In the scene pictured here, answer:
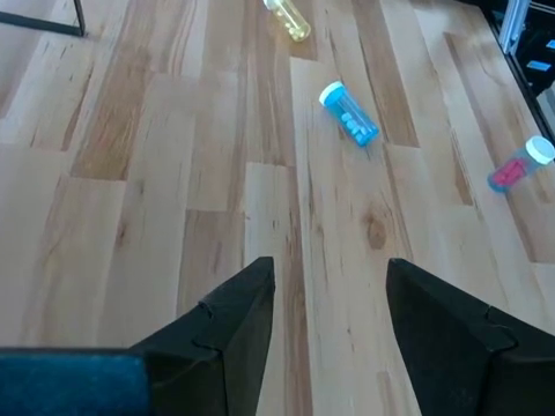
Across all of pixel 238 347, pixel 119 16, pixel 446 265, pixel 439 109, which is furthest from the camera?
pixel 439 109

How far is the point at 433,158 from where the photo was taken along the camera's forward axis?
0.37 meters

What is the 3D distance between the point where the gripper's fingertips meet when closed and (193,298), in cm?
16.8

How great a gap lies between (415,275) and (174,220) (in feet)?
0.72

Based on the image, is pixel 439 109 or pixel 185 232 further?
pixel 439 109

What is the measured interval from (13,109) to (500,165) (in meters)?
0.45

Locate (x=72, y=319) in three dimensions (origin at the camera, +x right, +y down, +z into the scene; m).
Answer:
(-0.124, 0.068, 0.233)

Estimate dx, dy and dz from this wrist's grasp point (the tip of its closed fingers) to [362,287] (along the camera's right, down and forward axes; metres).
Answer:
(0.048, 0.041, 0.176)

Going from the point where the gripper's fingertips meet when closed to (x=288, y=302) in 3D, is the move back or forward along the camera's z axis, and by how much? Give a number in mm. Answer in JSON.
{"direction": "forward", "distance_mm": 159}

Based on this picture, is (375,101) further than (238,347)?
Yes

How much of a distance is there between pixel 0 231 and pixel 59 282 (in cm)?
5.2

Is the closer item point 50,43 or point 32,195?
point 32,195

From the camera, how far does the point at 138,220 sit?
273 millimetres

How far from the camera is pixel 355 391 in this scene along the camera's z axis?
24.6 centimetres

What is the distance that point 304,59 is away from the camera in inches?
15.79

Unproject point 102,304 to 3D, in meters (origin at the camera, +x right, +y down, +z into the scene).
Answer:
(-0.109, 0.061, 0.241)

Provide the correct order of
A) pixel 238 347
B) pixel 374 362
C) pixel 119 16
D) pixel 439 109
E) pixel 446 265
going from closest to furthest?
pixel 238 347
pixel 374 362
pixel 446 265
pixel 119 16
pixel 439 109

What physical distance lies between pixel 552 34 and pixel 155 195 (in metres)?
0.69

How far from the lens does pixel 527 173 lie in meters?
0.34

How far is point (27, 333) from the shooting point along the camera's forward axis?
22.5 centimetres

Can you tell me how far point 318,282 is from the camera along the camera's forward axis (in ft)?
0.92

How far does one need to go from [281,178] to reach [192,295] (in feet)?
0.40

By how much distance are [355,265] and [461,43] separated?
39.0 centimetres

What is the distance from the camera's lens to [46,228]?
0.841 feet

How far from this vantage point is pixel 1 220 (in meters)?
0.25

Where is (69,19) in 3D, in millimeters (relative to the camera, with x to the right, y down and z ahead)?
(-188, -172, 353)

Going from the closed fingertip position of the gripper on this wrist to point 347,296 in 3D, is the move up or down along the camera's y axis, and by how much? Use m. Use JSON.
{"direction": "down", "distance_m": 0.046}
